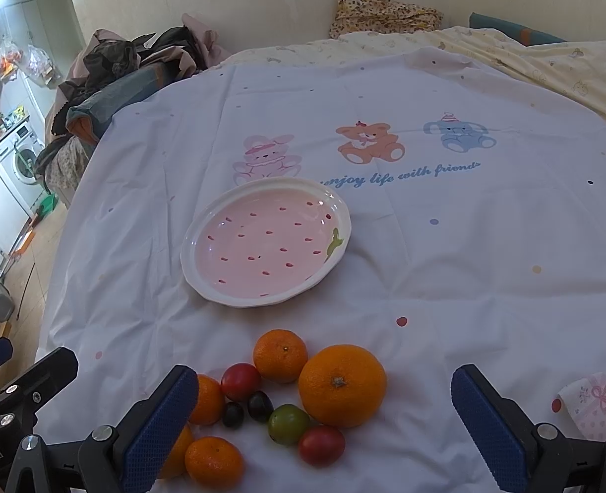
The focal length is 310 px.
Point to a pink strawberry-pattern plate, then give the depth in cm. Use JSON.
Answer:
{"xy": [338, 216], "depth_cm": 34.9}

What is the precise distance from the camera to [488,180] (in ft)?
1.17

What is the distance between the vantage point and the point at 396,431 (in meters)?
0.18

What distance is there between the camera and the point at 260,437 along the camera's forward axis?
7.80 inches

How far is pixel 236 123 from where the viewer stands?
0.58m

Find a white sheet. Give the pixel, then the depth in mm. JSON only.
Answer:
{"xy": [437, 248], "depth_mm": 301}

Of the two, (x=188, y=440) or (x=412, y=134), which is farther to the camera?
(x=412, y=134)

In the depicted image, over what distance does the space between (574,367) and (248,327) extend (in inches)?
11.55

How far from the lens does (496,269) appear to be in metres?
0.27

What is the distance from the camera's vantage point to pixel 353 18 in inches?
50.51

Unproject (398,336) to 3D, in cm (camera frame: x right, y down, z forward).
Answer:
(8.0, 7.5, 24.0)

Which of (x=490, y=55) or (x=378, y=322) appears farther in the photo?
(x=490, y=55)

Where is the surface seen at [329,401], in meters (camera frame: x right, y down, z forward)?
(0.016, 0.102, 0.182)

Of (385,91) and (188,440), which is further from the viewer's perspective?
(385,91)

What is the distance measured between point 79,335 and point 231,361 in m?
0.21

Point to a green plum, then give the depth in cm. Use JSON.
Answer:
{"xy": [288, 423], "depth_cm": 18.9}

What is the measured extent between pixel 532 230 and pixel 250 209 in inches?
14.04

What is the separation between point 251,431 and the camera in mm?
202

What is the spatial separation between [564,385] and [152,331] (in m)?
0.38

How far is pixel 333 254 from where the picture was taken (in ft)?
1.02
